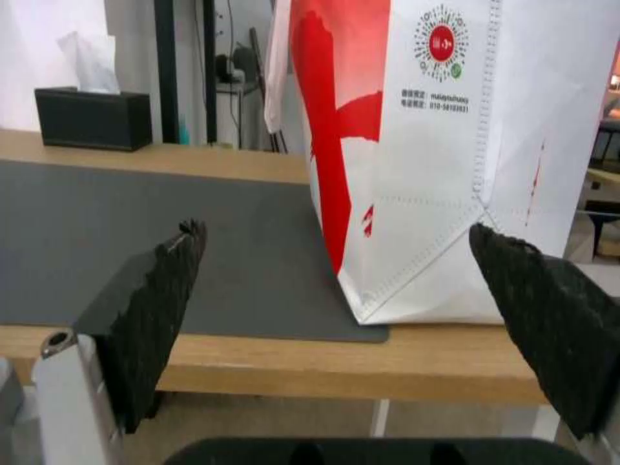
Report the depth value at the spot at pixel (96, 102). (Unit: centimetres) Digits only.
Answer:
71.1
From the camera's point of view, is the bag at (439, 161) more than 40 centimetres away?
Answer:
No.
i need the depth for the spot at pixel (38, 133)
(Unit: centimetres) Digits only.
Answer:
81.1
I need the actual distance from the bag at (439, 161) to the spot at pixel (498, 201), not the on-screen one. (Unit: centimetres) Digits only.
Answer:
6.3
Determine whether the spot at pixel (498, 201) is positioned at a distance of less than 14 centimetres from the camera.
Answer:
No.
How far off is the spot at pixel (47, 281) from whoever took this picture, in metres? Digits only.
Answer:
0.344
